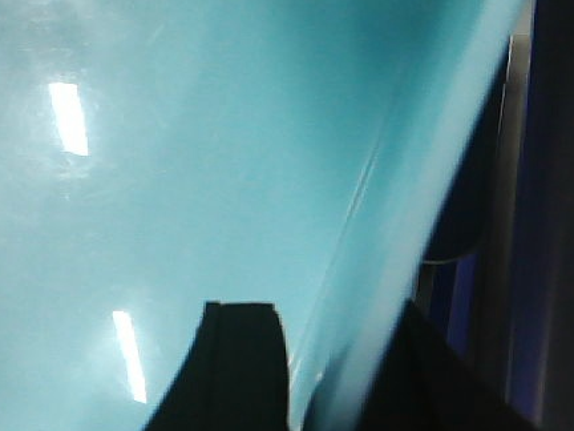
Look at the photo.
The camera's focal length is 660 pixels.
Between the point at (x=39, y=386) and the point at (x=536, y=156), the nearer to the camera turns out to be the point at (x=39, y=386).
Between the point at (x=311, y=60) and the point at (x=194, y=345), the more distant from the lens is the point at (x=311, y=60).
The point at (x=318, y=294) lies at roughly 182 millimetres from the camera.
